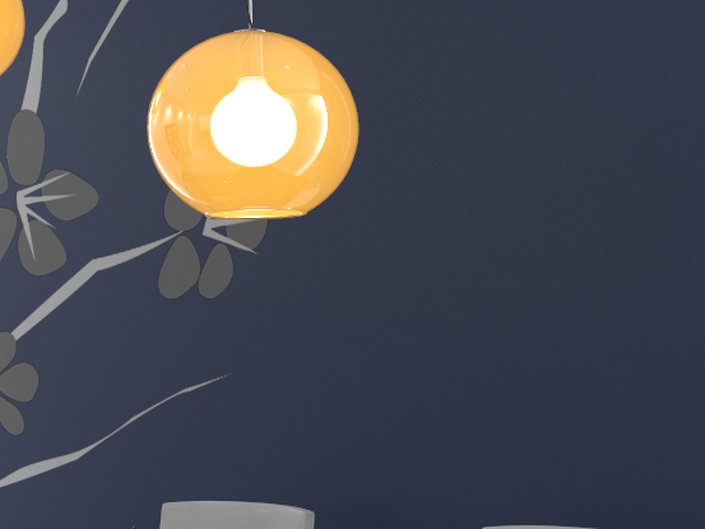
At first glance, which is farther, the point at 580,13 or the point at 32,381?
the point at 32,381

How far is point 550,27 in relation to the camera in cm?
328

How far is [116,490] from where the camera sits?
13.5 feet

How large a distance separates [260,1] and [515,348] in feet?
4.84

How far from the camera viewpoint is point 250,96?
1.76m

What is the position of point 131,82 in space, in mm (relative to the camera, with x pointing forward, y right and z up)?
(4136, -805, 665)

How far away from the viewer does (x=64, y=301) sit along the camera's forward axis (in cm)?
429

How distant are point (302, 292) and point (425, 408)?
58 cm

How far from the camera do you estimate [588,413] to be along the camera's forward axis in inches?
125

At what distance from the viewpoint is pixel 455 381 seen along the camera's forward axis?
11.2 feet

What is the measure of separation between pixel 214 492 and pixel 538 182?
61.5 inches

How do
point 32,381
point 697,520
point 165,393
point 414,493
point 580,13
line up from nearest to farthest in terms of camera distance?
point 697,520
point 580,13
point 414,493
point 165,393
point 32,381

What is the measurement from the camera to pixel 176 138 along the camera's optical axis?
1.80m

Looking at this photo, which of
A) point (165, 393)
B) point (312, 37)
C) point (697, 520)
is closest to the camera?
point (697, 520)

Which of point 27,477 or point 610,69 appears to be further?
point 27,477

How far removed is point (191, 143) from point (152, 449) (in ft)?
8.06

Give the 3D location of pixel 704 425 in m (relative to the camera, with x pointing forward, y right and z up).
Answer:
(3.01, 0.94, -0.43)

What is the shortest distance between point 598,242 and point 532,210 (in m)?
0.22

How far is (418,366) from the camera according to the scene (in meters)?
3.48

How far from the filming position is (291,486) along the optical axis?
372cm

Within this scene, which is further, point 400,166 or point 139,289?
point 139,289

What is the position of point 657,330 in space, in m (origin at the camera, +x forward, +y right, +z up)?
(3.09, 0.83, -0.18)

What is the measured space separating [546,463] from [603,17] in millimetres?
1279
